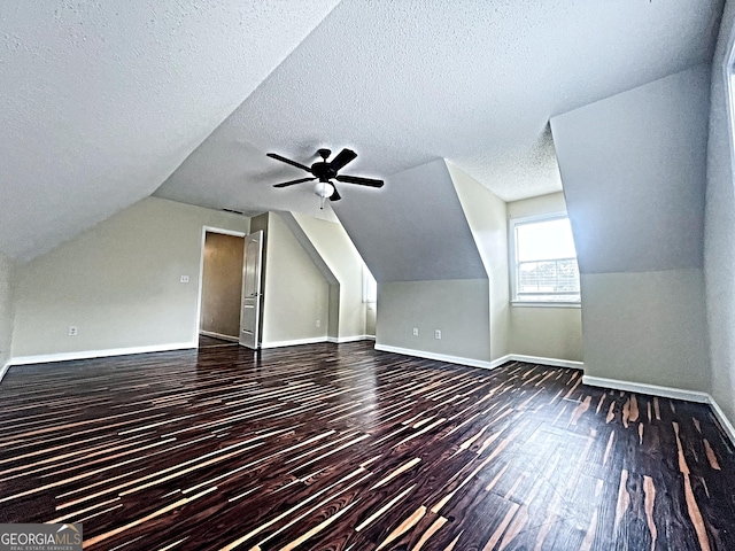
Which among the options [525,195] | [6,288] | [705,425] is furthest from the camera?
[525,195]

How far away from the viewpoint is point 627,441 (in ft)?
7.13

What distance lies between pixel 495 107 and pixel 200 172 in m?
3.56

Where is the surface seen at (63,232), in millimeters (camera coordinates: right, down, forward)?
(-3502, -496, 3627)

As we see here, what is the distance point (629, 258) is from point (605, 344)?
3.26ft

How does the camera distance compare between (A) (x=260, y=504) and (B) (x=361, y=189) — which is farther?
(B) (x=361, y=189)

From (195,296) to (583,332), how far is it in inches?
233

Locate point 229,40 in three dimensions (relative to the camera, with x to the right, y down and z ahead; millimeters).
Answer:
(-653, -1109, 1485)

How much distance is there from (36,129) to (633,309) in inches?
196

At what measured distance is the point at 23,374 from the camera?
358 cm

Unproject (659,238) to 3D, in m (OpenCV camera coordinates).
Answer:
(2.89, -0.37, 3.12)

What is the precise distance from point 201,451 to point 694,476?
2.82 metres

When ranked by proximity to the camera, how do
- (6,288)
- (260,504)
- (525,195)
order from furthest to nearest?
1. (525,195)
2. (6,288)
3. (260,504)

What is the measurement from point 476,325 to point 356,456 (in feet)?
10.3

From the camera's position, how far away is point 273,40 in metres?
1.61

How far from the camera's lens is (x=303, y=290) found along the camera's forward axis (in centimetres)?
651

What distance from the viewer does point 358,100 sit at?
2559 mm

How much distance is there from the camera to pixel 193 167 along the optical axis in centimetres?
392

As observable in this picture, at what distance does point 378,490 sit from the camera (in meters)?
1.56

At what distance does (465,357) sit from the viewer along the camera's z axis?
463 cm

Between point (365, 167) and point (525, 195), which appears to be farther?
point (525, 195)

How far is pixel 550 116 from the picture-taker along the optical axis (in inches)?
109

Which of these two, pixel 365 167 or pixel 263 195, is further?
pixel 263 195
